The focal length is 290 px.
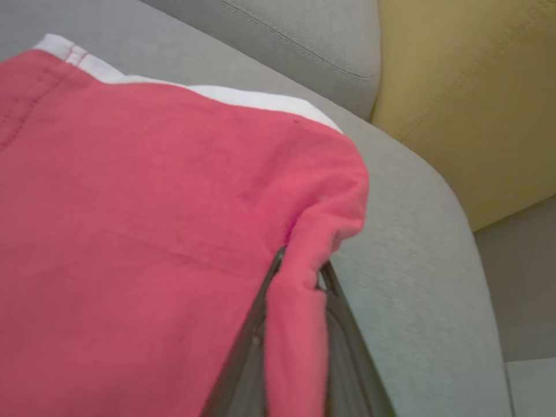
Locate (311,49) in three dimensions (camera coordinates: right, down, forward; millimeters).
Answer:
(46, -211, 395)

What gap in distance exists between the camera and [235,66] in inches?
10.49

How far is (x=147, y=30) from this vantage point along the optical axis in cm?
23.7

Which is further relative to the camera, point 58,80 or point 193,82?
point 193,82

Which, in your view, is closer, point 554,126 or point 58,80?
point 58,80

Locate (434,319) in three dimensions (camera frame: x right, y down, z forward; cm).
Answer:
(12.4, 8.9, 21.3)

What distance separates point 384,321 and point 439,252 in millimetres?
118

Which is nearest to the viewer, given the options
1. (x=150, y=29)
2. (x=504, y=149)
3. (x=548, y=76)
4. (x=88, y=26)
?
(x=88, y=26)

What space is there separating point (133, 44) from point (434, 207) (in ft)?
1.027

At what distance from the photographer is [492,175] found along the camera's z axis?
40.9 centimetres

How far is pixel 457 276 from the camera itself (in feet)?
0.853

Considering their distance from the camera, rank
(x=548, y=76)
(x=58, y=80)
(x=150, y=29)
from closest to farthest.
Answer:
(x=58, y=80) → (x=150, y=29) → (x=548, y=76)

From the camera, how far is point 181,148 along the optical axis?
0.164 m

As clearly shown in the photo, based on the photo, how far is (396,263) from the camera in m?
0.225

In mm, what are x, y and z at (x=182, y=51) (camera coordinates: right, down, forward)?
(-76, -125, 242)

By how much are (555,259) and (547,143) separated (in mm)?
199

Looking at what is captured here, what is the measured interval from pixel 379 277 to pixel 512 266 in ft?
1.409

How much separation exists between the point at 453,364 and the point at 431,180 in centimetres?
21.2

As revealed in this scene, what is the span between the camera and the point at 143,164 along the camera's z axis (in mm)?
156

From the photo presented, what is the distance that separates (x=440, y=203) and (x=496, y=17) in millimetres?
214

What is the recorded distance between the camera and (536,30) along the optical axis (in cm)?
28.0

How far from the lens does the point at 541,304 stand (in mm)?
410
